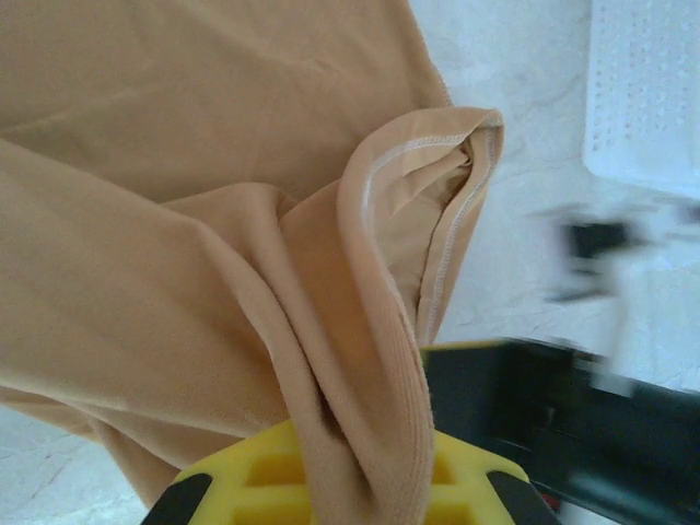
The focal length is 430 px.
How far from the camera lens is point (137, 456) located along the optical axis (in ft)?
0.673

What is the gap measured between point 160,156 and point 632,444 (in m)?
0.242

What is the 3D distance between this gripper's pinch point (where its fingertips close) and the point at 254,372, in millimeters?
99

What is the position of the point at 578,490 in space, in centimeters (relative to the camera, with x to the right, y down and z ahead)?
(8.5, 8.2, 15.4)

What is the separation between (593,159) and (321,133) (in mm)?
268

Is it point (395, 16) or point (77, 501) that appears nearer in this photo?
point (77, 501)

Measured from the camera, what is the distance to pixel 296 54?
253 mm

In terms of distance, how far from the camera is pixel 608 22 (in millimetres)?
382

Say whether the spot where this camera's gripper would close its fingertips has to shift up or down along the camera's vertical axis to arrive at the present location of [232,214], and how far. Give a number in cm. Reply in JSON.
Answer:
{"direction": "up", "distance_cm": 5.9}

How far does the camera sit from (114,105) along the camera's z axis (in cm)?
21.0

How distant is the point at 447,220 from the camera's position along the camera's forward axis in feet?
0.976

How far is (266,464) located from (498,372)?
13.6 centimetres

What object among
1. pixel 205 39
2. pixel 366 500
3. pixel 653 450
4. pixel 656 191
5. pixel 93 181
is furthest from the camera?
pixel 656 191

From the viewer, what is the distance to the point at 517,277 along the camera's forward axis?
13.47 inches

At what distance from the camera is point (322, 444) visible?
0.233 ft

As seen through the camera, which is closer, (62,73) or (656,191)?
(62,73)

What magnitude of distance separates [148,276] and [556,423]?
174 mm

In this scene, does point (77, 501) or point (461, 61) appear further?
point (461, 61)

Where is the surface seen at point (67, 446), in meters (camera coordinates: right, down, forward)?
(-0.133, 0.088, 0.204)

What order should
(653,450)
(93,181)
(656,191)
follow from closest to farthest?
(653,450)
(93,181)
(656,191)

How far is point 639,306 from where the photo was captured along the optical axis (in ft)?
1.385

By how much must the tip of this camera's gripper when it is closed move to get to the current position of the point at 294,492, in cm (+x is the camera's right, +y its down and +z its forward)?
(-0.8, -0.3, -3.3)

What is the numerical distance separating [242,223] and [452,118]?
0.158m

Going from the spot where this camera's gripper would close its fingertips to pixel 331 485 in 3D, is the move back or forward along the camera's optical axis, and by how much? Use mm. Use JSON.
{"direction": "back", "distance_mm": 33}

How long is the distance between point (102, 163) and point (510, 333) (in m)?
0.301

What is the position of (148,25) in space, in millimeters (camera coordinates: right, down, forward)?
(-99, -121, 216)

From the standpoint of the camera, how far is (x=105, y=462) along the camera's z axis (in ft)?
0.694
